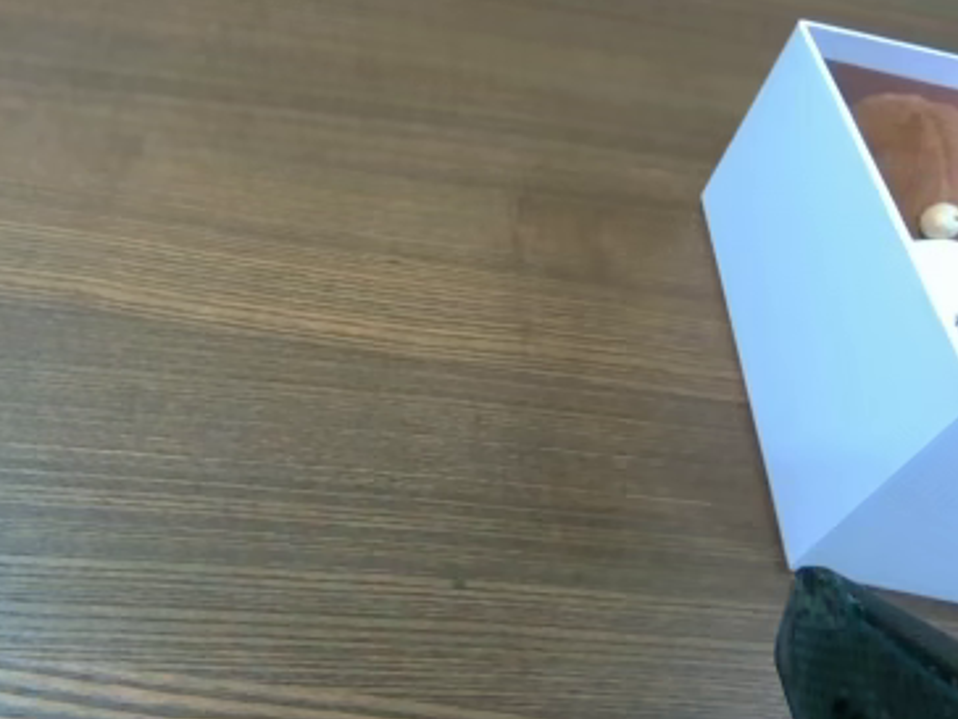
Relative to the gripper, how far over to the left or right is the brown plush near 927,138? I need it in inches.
My estimate is 7.6 inches right.
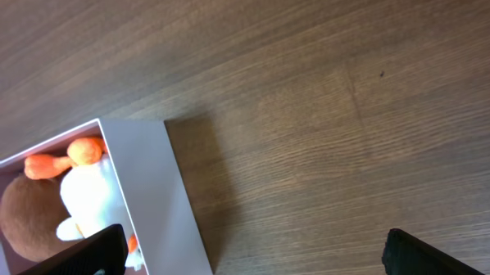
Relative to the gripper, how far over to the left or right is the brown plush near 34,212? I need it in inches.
My estimate is 9.0 inches left.
